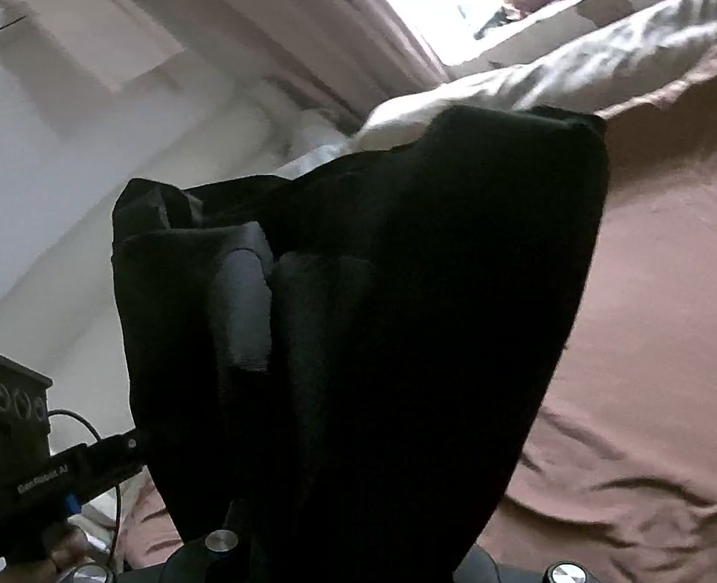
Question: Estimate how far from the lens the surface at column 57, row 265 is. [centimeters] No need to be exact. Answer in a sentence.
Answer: The surface at column 57, row 265 appears at a camera distance of 111 centimeters.

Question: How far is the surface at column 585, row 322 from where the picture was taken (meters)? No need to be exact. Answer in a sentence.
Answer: The surface at column 585, row 322 is at a depth of 0.46 meters.

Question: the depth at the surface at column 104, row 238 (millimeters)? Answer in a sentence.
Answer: The estimated depth of the surface at column 104, row 238 from the camera is 1225 millimeters.

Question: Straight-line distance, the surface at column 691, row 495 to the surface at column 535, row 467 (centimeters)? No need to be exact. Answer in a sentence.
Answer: The straight-line distance between the surface at column 691, row 495 and the surface at column 535, row 467 is 15 centimeters.

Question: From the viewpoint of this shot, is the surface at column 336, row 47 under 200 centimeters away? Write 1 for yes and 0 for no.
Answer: 1

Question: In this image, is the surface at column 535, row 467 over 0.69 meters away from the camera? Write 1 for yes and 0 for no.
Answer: 0

